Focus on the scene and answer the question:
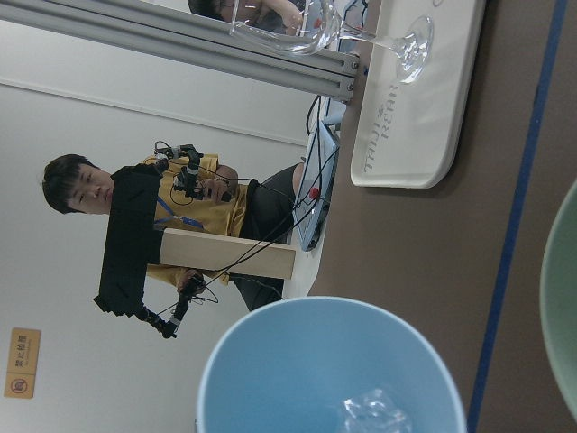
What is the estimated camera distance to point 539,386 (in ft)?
0.773

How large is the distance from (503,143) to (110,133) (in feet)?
7.969

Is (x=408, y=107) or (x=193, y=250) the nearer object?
(x=408, y=107)

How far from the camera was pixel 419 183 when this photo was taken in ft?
1.230

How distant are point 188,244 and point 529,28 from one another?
1.063 m

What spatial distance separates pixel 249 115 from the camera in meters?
2.524

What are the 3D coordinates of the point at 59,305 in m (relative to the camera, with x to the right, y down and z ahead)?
(-1.306, 0.491, 2.378)

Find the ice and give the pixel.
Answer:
[375,413]

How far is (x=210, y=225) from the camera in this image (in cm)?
170.3

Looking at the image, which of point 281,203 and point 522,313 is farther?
point 281,203

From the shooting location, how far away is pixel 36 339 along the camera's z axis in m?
2.363

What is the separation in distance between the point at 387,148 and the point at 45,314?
8.145 ft

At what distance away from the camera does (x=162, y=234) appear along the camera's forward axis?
1206 millimetres

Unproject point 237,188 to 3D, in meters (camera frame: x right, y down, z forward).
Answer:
(-0.213, -0.127, 1.733)

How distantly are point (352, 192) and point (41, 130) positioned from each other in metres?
2.311

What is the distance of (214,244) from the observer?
1.236 meters

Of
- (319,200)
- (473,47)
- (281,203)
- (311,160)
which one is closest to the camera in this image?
(473,47)

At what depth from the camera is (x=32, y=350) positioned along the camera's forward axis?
92.95 inches
